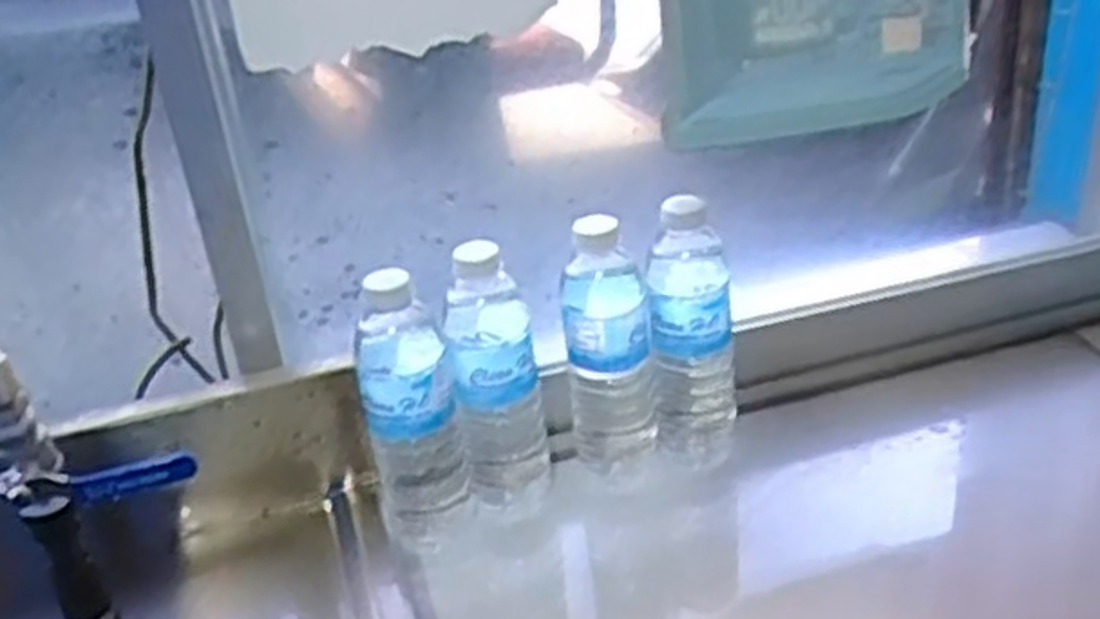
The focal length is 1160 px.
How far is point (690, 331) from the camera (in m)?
0.81
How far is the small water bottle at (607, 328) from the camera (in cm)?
83.1
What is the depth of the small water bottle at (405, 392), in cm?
78.5
